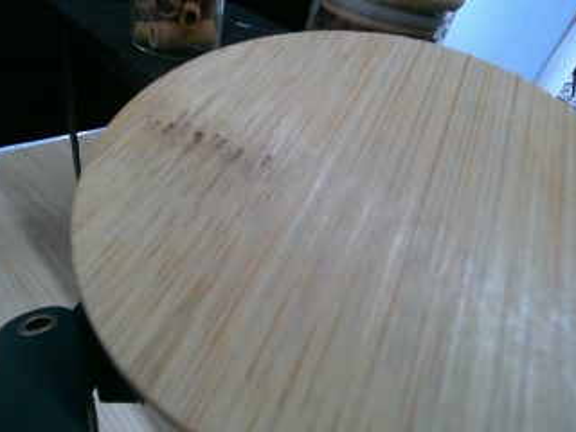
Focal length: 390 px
pixel (6, 126) distance from lens = 43.5 inches
camera range to pixel (44, 261) = 14.0 inches
estimated depth of pixel (4, 182) = 16.7 inches
measured depth of pixel (215, 38) = 10.6 inches
deeper of pixel (67, 206) and pixel (0, 31) = Pixel (0, 31)
pixel (45, 182) camera range = 17.2 inches
d(pixel (4, 182), pixel (67, 206)) = 3.2 inches
